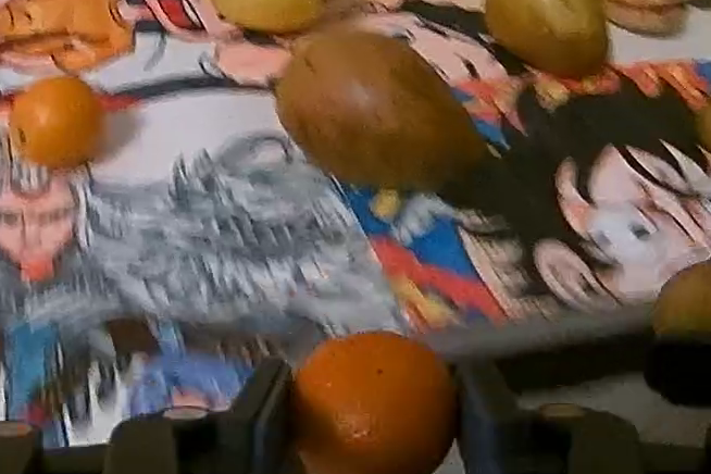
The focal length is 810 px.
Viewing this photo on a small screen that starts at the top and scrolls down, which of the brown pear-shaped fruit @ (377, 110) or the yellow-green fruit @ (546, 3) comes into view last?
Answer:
the brown pear-shaped fruit
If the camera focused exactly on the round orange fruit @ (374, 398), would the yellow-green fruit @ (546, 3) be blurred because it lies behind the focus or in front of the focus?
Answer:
behind the focus
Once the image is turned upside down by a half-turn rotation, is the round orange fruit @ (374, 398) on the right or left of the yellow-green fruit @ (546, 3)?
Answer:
right
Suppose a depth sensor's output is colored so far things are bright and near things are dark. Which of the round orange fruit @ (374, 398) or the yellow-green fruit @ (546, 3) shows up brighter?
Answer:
the yellow-green fruit
